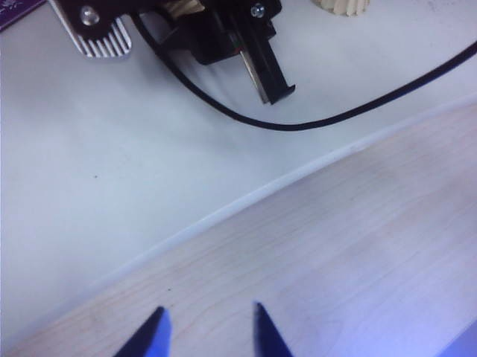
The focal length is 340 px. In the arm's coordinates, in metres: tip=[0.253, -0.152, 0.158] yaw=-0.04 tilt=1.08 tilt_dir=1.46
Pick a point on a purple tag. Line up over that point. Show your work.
Purple tag: pixel (9, 16)
Spot straight below the gripper: (201, 350)
Error right in the picture ~ -0.162 m
Error up in the picture ~ 0.215 m
Picture right, in the arm's axes = (cos(yaw), sin(yaw)) = (cos(-0.04), sin(-0.04)) = (0.999, -0.040)
Picture up, in the arm's axes = (-sin(yaw), cos(yaw)) = (0.040, 0.999)
Move = error right * picture right + error up * picture up = -0.162 * (0.999, -0.040) + 0.215 * (0.040, 0.999) = (-0.153, 0.221) m
Target = tip + move = (0.253, -0.152) + (-0.153, 0.221) = (0.100, 0.069) m
Length of the move = sqrt((-0.153)**2 + 0.221**2) = 0.269 m
Lined up already (within 0.02 m)? 0.269 >= 0.02, so no
